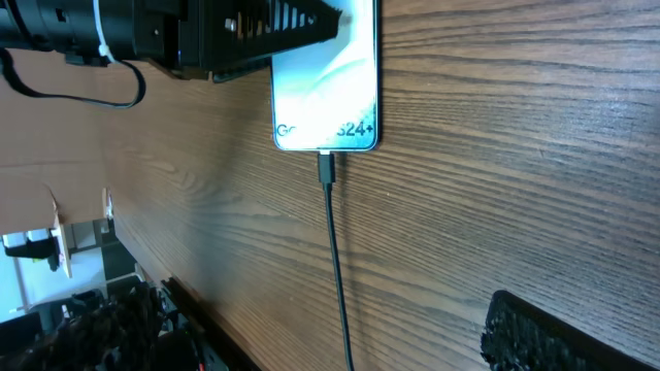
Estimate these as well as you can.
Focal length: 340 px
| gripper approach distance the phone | 16.0 cm |
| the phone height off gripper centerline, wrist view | Up: 4.0 cm |
